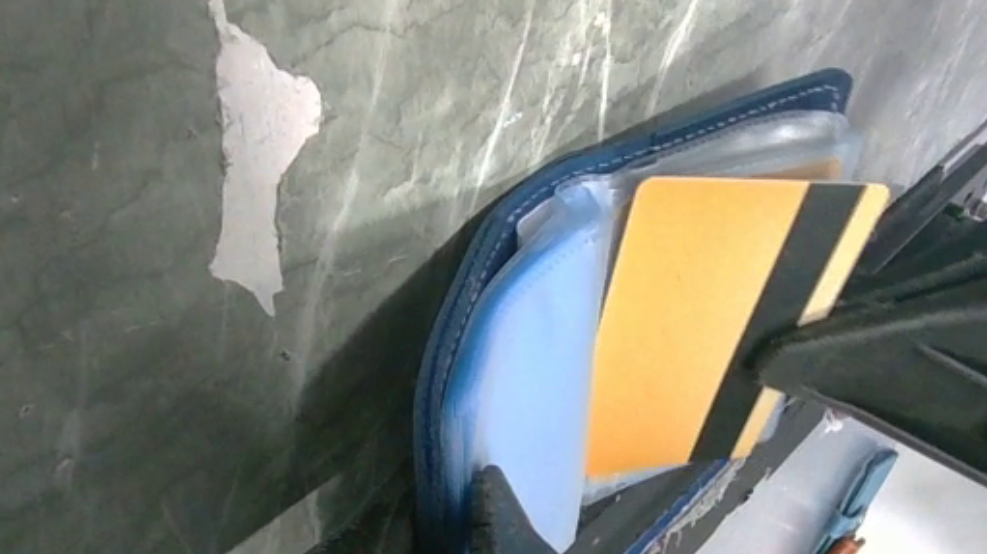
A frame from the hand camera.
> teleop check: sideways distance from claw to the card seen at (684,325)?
Right: 4.9 centimetres
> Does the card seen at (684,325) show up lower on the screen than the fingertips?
No
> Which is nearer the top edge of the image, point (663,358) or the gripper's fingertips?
Point (663,358)
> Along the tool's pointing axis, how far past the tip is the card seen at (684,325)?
4.5 centimetres
